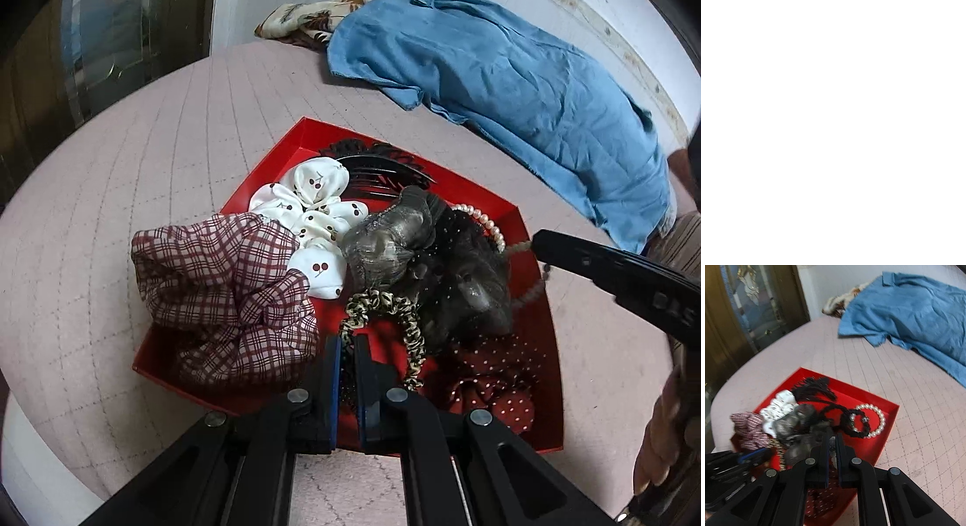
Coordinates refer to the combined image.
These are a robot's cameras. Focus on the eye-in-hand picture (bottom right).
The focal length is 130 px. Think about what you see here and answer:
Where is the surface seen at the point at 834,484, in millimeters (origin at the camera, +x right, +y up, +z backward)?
(0, -111, -128)

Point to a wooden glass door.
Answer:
[709,316]

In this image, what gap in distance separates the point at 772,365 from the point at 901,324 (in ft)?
1.59

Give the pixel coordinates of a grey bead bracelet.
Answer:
[832, 449]

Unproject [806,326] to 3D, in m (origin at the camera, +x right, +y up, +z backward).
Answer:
(-0.154, 0.385, -0.605)

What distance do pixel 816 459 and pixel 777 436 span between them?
0.412ft

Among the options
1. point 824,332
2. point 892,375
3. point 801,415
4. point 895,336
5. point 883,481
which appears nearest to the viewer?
point 883,481

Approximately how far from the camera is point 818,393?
0.26 metres

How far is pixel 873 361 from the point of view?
13.35 inches

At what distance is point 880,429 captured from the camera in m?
0.20

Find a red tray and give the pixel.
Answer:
(890, 424)

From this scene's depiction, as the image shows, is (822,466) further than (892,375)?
No

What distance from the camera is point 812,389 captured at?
237 mm

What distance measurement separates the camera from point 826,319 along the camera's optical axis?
0.62 meters

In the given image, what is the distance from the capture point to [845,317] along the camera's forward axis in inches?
18.43

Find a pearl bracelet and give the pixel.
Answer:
[881,417]

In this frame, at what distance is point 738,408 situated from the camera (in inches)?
10.86

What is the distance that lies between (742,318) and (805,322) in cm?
57.4

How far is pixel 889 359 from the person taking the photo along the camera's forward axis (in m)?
0.34

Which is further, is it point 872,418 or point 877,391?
point 877,391

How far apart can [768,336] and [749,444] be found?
0.92 meters
